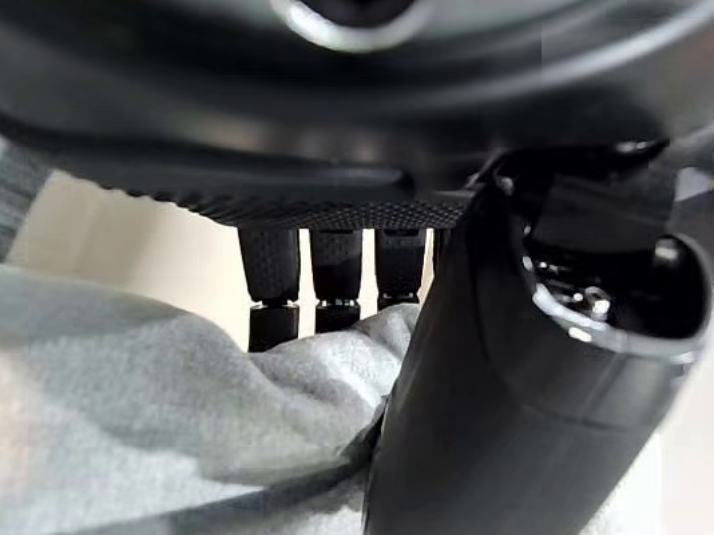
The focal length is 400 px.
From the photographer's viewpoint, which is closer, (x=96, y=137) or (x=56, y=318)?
(x=96, y=137)

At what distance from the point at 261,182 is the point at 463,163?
3.2cm

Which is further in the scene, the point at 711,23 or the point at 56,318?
the point at 56,318

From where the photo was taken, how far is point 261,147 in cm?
5.8

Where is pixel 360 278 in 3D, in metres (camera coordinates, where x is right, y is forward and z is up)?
(0.001, 0.146, -0.004)

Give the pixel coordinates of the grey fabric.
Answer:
(118, 401)

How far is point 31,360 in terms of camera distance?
0.093 meters

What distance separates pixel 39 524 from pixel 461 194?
0.329ft

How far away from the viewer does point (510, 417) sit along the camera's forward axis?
0.204ft

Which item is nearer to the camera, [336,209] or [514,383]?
[514,383]

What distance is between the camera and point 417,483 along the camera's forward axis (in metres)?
0.078

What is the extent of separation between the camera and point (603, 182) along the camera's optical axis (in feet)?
0.190

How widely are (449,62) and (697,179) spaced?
0.046m

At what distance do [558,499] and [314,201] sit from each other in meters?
0.069

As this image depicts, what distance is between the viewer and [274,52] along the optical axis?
0.050m

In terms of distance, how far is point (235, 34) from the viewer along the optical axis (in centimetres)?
4.9

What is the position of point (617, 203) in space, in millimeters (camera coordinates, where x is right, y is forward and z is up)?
(39, 57, 9)

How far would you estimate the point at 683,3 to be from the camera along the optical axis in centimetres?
4.3
